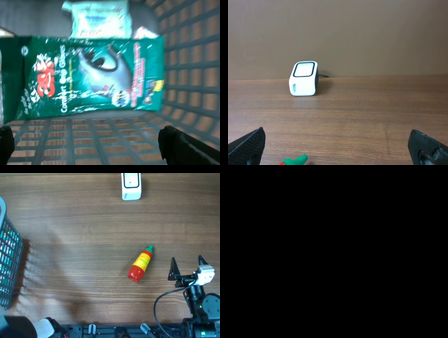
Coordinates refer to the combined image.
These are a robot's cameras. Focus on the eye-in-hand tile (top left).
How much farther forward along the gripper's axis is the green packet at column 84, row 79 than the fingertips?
0.170 meters
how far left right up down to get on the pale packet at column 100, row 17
0.020 meters right, then 0.050 meters up
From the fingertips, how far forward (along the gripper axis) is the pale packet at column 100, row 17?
0.226 meters
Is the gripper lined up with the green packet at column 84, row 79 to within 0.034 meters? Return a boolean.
false
